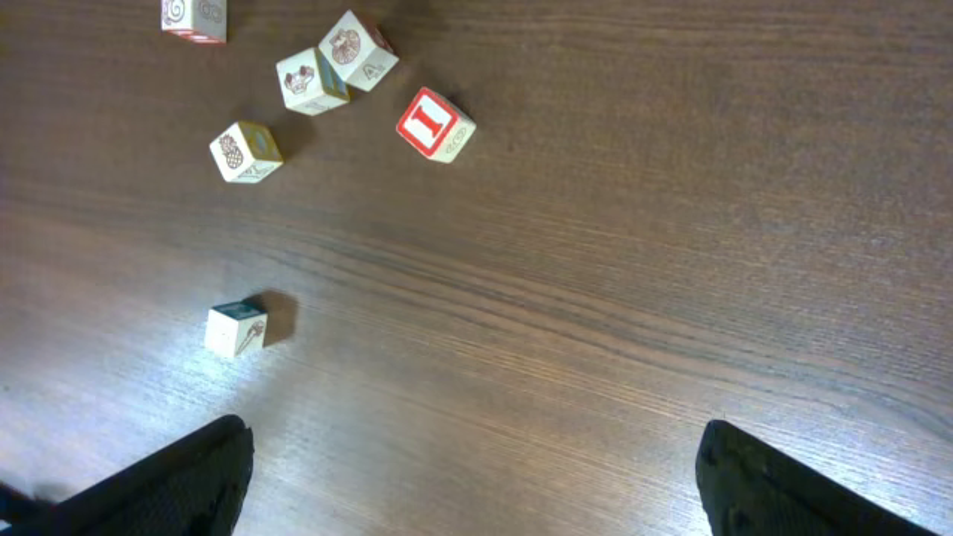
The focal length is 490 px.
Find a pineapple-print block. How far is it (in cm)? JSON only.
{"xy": [246, 155], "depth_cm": 32.7}
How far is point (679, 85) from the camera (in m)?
0.259
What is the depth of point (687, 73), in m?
0.258
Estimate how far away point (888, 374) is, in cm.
24.0
